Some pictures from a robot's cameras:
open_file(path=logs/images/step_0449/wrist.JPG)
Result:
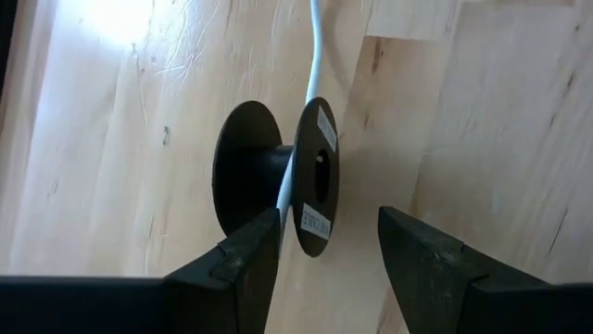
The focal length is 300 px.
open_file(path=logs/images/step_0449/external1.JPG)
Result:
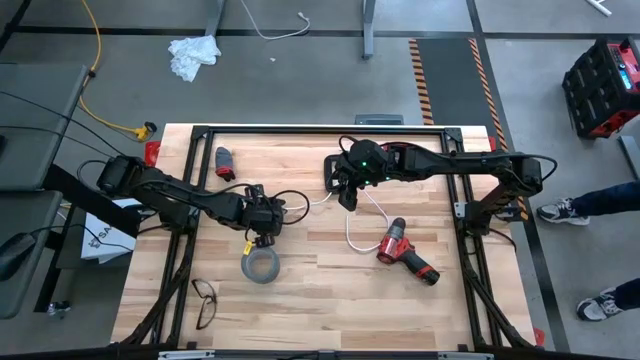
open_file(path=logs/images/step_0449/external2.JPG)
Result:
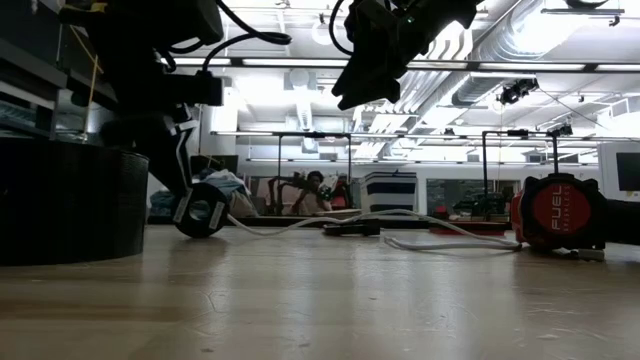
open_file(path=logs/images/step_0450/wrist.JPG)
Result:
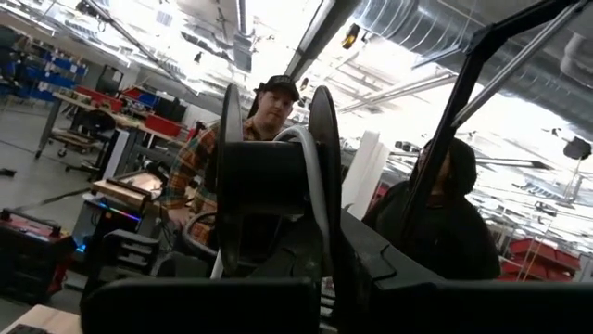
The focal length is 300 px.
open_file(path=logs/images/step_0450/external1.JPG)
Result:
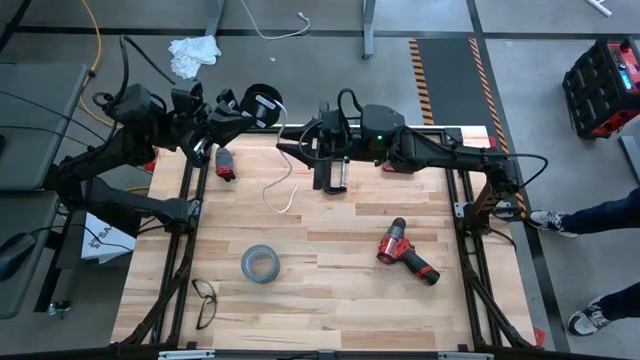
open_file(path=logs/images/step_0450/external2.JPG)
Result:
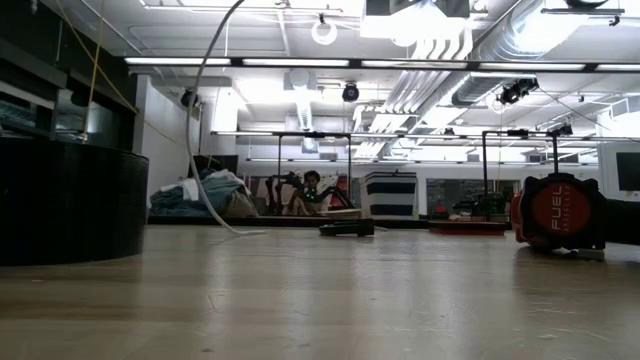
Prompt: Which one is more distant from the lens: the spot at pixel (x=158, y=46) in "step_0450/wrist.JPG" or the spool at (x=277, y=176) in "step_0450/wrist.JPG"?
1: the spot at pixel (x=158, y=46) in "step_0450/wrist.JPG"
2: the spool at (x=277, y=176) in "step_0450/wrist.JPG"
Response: 1

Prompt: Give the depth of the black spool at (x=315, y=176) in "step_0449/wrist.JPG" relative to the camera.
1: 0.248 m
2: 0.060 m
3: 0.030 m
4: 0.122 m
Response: 4

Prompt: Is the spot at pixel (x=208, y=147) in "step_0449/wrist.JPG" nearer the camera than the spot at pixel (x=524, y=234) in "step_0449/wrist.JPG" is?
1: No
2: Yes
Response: 1

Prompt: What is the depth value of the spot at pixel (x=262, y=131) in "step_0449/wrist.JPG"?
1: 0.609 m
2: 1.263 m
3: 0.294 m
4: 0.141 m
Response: 4

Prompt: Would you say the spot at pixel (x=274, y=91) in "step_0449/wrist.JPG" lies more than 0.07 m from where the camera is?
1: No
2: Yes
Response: 2

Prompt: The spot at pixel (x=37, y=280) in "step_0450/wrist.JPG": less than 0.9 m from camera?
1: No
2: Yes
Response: 1

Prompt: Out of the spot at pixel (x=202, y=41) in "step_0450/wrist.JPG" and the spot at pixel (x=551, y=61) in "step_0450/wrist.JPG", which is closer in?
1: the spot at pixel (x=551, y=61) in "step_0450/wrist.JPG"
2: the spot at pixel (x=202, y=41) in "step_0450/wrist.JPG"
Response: 1

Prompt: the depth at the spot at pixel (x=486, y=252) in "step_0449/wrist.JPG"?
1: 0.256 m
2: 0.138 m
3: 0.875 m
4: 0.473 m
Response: 2

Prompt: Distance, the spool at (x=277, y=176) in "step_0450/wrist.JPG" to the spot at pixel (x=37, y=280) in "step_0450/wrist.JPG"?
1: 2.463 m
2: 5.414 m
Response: 1

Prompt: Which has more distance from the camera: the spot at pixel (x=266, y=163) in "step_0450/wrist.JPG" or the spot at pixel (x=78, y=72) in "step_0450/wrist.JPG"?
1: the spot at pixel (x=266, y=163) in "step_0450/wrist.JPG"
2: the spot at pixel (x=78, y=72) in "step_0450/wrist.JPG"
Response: 2

